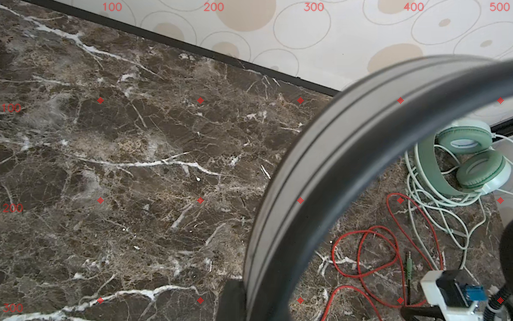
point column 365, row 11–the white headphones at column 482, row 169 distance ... 42.2 centimetres
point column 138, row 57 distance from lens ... 46.9 centimetres
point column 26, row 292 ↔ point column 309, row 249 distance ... 39.9 centimetres
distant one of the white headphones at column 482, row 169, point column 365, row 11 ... the white headphones at column 482, row 169
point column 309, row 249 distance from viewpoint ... 6.5 centimetres
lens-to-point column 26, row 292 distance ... 33.3 centimetres
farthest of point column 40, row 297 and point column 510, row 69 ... point column 40, row 297
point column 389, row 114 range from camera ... 6.2 centimetres
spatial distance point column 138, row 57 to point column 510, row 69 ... 50.1 centimetres
